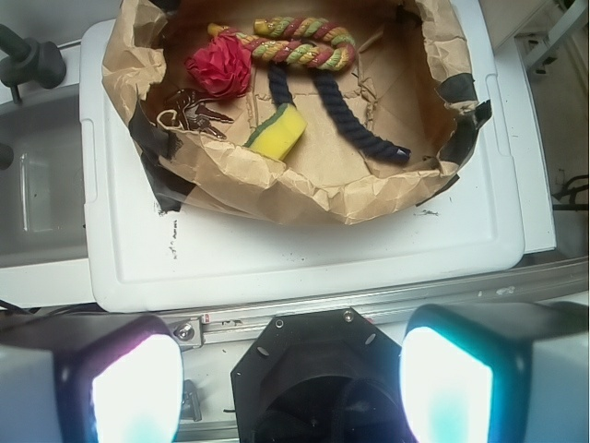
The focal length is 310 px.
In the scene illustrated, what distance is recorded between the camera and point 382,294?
11.36 inches

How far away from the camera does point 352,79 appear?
301 millimetres

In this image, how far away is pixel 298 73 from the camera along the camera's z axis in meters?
0.30

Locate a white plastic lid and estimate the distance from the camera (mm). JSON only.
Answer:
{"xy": [304, 262], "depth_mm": 292}

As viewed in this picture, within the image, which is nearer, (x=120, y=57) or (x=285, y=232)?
(x=120, y=57)

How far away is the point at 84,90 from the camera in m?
0.30

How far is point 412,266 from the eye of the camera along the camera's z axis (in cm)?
28.9

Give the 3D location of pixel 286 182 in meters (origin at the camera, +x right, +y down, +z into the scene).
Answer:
(0.004, -0.026, 0.186)

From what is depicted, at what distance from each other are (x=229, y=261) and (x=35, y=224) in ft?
0.73

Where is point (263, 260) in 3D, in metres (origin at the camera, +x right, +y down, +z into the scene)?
(-0.016, 0.033, 0.292)

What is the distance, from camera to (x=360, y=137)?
0.29 meters

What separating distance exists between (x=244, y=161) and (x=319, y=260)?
139 millimetres

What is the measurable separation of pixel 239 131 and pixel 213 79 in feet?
0.19

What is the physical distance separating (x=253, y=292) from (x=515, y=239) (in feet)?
0.87

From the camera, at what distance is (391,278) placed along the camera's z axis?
0.949ft

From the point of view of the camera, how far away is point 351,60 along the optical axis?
29.3cm

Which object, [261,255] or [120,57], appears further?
[261,255]
